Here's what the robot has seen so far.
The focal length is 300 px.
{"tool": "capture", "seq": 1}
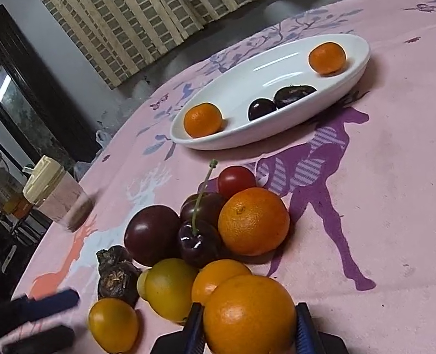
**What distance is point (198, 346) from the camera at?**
It's roughly 9.2 centimeters from the lens.

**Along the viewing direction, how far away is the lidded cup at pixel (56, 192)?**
It's about 42.0 centimeters away.

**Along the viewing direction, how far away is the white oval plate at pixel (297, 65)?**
Roughly 38.1 centimeters from the viewpoint.

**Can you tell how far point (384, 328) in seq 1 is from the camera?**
Roughly 9.6 centimeters.

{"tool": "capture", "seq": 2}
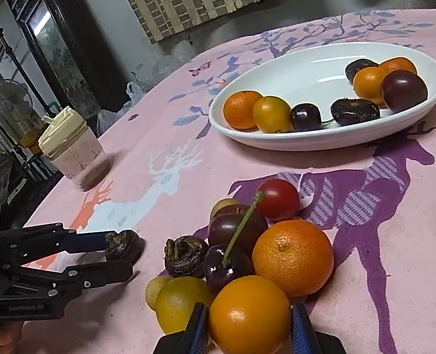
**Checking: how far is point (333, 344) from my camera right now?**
Maybe 7.7 centimeters.

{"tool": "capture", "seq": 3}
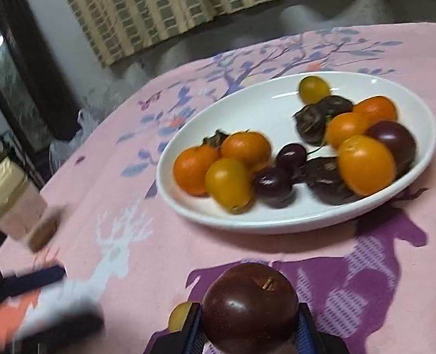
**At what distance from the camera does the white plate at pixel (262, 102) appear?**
About 35.5 centimeters.

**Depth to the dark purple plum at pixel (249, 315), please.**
Approximately 9.7 centimeters.

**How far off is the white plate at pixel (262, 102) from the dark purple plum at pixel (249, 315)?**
About 29.7 centimeters.

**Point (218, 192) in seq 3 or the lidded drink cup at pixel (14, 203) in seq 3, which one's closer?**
Point (218, 192) in seq 3 is the nearer one.

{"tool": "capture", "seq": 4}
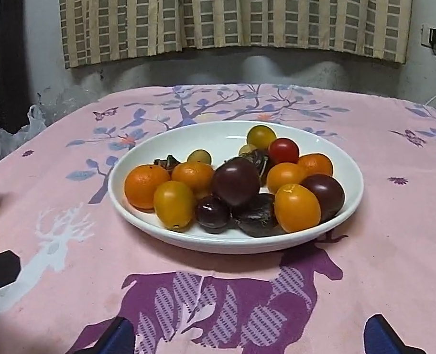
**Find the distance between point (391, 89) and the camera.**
Depth: 97.1 centimeters.

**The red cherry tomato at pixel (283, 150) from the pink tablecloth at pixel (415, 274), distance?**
The distance is about 17.0 centimeters.

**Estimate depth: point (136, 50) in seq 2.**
Its depth is about 156.4 centimeters.

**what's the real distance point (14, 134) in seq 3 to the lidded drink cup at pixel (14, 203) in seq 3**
Just about 182.5 centimeters.

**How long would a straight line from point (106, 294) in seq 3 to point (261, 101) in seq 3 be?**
I get 27.6 centimeters.

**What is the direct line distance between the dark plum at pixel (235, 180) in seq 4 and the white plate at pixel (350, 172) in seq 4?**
Straight line: 14.0 centimeters.

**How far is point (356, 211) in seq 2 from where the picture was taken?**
I'd say 17.2 centimeters.

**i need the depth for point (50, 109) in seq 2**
I'd estimate 205.1 centimeters.

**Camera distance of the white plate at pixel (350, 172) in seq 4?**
The depth is 28.8 centimeters.

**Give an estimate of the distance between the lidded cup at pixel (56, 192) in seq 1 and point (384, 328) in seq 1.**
46.4 centimeters

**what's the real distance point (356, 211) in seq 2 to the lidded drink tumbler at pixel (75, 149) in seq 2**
~38.5 centimeters

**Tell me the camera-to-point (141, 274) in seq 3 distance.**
Somewhere near 22.8 centimeters.

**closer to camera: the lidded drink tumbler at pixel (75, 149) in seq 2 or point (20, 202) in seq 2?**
That would be the lidded drink tumbler at pixel (75, 149) in seq 2.

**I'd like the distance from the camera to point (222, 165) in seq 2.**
It's about 28.4 centimeters away.

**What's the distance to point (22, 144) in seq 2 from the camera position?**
Approximately 278.8 centimeters.

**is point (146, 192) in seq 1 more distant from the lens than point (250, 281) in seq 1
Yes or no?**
Yes.

